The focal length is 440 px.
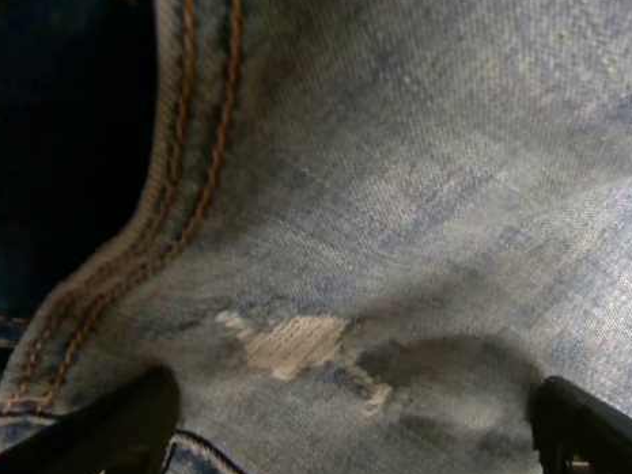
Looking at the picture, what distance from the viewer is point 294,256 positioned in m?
0.086

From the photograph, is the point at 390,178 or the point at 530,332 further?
the point at 530,332

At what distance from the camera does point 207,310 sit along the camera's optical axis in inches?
3.53

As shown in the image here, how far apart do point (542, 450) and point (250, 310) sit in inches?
2.66

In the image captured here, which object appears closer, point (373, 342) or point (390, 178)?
point (390, 178)

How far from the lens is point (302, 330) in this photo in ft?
0.311

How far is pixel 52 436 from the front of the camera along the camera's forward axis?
0.067 metres

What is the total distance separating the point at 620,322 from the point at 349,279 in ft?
0.229

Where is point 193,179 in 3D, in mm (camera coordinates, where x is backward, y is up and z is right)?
(-77, 10, -21)

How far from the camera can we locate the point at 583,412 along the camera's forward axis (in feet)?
0.236

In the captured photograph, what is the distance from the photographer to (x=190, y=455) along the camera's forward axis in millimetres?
107

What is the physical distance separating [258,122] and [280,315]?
0.040 metres

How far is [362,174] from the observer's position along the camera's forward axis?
0.077m

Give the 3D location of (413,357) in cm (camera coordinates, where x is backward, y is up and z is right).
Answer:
(-10.2, -2.8, 2.3)

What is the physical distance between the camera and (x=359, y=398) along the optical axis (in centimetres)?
10.4

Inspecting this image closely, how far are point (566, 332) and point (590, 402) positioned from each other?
0.032 m

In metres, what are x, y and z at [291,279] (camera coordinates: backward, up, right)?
(-0.088, -0.008, -0.005)

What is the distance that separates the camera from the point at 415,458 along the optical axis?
4.32 inches

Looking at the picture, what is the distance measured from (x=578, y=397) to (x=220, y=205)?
0.073 m

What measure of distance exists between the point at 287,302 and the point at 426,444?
2.14 inches
